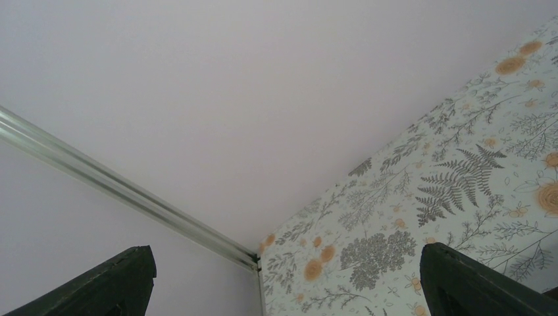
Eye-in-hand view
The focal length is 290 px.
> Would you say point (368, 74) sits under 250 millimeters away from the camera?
no
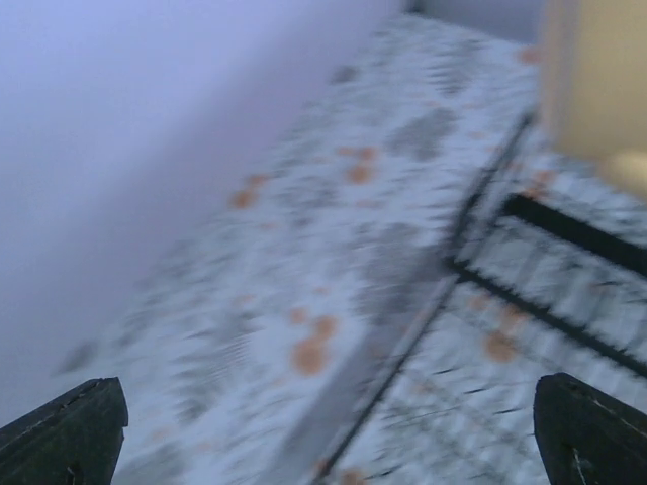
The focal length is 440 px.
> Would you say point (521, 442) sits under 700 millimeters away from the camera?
yes
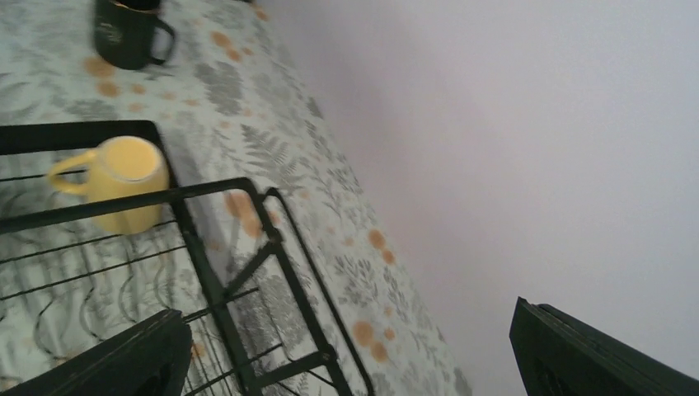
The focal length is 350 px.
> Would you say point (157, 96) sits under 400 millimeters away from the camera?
no
